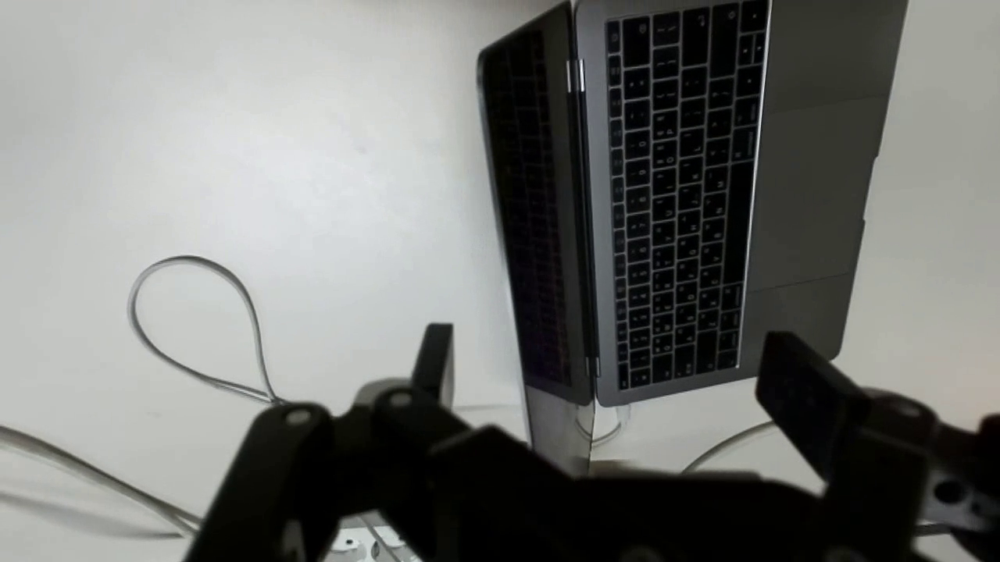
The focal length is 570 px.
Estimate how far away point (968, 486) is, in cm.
11.2
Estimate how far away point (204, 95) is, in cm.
33.4
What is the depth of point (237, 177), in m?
0.358
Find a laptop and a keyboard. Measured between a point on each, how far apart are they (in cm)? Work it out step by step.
Laptop: pixel (685, 112), depth ≈ 37.4 cm
Keyboard: pixel (685, 55), depth ≈ 35.7 cm
Offset in the image plane ≈ 3.0 cm
Depth offset = 37.4 − 35.7 = 1.7 cm
Total distance = √(offset in the image plane² + depth offset²) = √(3.0² + 1.7²) = 3.4 cm
